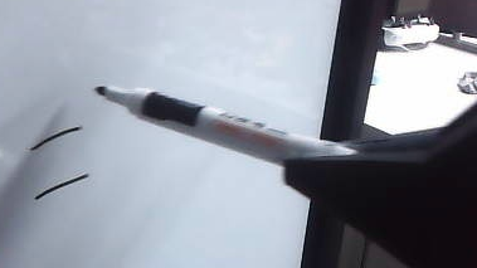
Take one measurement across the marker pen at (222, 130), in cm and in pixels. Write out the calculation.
Real span ≈ 1.4 cm
Edge pixels: (219, 145), (228, 113)
Span in pixels = √((228 - 219)² + (145 - 113)²) = 33 px
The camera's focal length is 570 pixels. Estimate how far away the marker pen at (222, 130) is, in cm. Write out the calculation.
Depth = focal length · real span / span in pixels = 570 · 1.4 / 33 = 24.2 cm
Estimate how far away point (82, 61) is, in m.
0.282
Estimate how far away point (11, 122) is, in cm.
26.9
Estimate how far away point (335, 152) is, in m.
0.226
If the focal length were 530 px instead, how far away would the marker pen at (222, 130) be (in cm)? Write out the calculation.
Depth = focal length · real span / span in pixels = 530 · 1.4 / 33 = 22.5 cm
